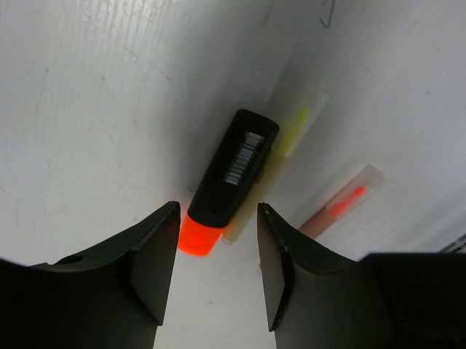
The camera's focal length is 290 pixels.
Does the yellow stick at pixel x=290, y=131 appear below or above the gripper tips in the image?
above
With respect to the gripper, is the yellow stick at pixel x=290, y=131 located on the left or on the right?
right
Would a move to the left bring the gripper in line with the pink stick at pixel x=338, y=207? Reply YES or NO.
NO
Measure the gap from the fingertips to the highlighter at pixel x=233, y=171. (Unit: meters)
approx. 0.022 m
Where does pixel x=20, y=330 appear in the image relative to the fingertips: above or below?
below
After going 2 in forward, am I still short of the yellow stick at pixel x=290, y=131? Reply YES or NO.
NO
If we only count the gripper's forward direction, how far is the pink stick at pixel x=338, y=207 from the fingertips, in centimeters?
approx. 1.9 cm
